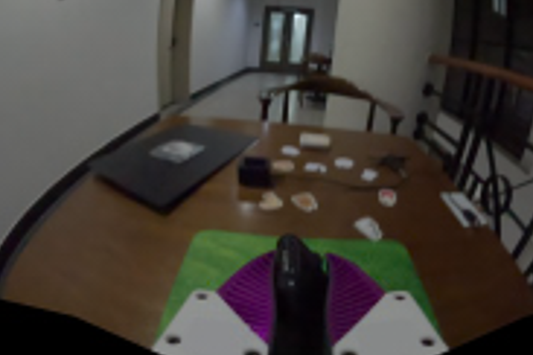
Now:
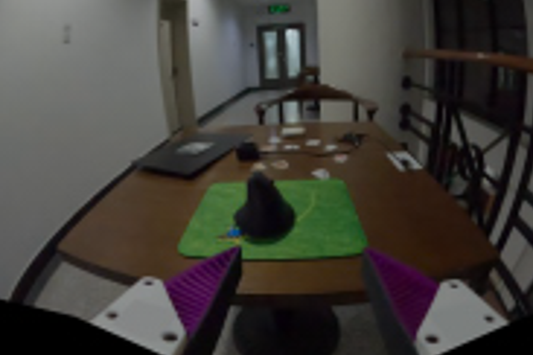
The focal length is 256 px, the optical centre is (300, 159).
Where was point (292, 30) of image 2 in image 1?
[301, 15]
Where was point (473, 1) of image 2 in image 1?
[489, 15]
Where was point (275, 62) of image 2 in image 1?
[278, 45]
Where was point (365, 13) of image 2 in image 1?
[396, 6]
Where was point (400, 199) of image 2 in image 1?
[476, 281]
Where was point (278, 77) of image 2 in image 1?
[279, 60]
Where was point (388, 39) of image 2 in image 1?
[417, 39]
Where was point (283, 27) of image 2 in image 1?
[292, 11]
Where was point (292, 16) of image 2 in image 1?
[303, 0]
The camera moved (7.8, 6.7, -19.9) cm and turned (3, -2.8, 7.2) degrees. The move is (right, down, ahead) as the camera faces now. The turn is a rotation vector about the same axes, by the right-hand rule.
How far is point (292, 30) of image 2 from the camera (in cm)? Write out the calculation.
Match in image 1: (301, 15)
Lens distortion: too large to triangulate
Estimated depth ≈ 626.9 cm
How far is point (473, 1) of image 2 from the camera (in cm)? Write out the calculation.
Match in image 1: (489, 15)
Lens distortion: too large to triangulate
Estimated depth ≈ 342.4 cm
